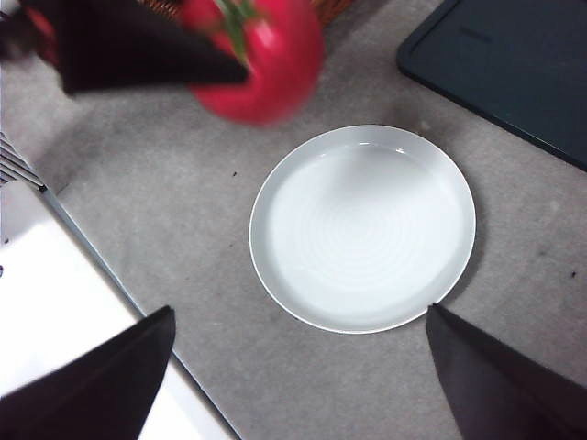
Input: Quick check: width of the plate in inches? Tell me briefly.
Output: About 7.3 inches, judging by the image.
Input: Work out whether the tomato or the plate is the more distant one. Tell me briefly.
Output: My answer is the plate.
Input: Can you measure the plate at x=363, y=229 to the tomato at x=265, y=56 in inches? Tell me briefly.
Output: About 7.8 inches apart.
